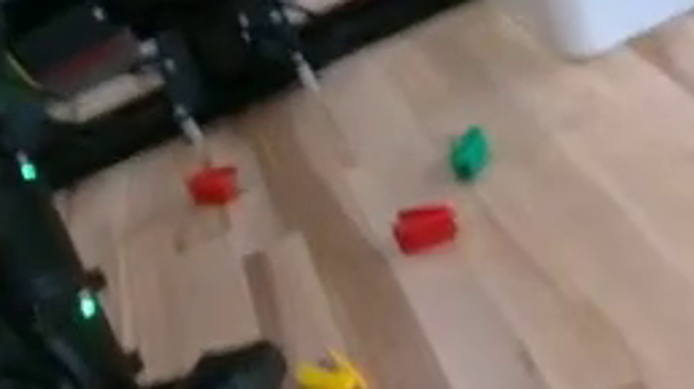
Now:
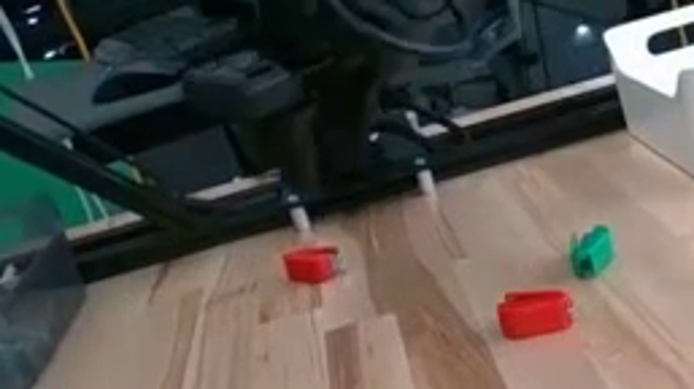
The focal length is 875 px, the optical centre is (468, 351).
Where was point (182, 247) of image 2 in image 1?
[80, 168]
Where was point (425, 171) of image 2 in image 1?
[303, 65]
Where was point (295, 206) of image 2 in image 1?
[185, 118]
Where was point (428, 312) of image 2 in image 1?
[330, 229]
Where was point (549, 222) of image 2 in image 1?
[428, 115]
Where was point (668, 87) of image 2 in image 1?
out of view
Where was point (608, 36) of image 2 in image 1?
out of view
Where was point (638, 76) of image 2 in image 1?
out of view
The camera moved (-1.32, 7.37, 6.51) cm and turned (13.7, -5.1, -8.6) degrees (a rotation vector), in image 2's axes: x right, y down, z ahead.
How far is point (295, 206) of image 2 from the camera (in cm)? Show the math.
In image 1: (185, 118)
Lens distortion: small
Without the rotation = (185, 118) rotated by (-13.7, 5.1, 8.6) degrees = (298, 303)
Disparity in y = 303 - 206 = 97 px
Pixels from centre = 303 - 351 = -48 px
Depth = (focal length * move down - pixels from centre * move ahead) / disparity = (875 * 7.37 - (-48) * 6.51) / 97 = (6448.75 - (-312.48)) / 97 = 6761.23 / 97 = 69.7 cm
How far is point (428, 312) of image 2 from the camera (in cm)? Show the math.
In image 1: (330, 229)
Lens distortion: small
Without the rotation = (330, 229) rotated by (-13.7, 5.1, 8.6) degrees = (413, 426)
Disparity in y = 426 - 312 = 114 px
Pixels from centre = 426 - 351 = 75 px
Depth = (focal length * move down - pixels from centre * move ahead) / disparity = (875 * 7.37 - 75 * 6.51) / 114 = (6448.75 - 488.25) / 114 = 5960.5 / 114 = 52.3 cm
